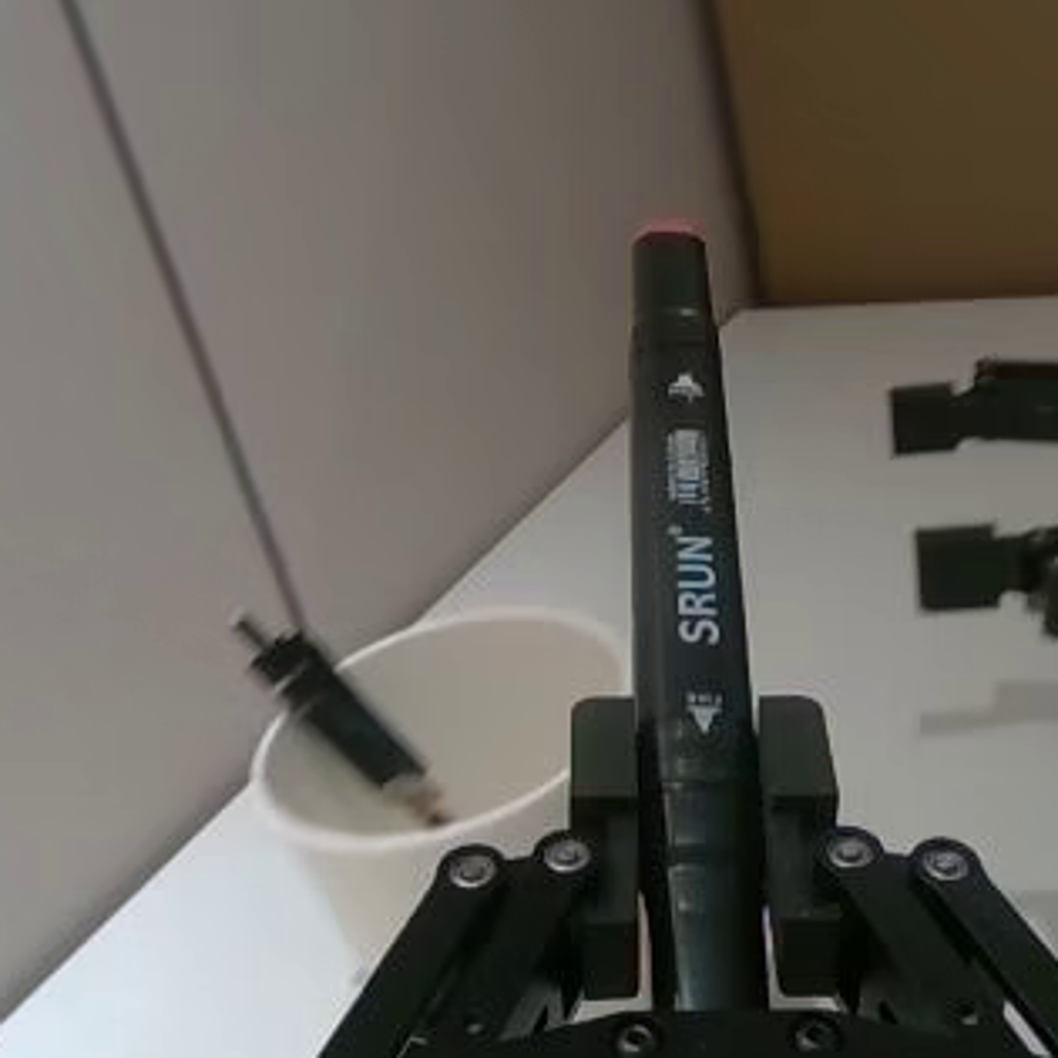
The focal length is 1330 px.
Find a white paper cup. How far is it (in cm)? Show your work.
Pixel: (475, 686)
Edges: (304, 852), (609, 632)
Apparent span = √((609 − 304)² + (852 − 632)²) = 376 px
Physical span ≈ 8.8 cm
Depth = focal length × physical span / apparent span = 1330 × 8.8 / 376 = 31.1 cm
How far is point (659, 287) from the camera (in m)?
0.229
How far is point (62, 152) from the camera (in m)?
0.429
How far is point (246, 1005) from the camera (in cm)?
39.4
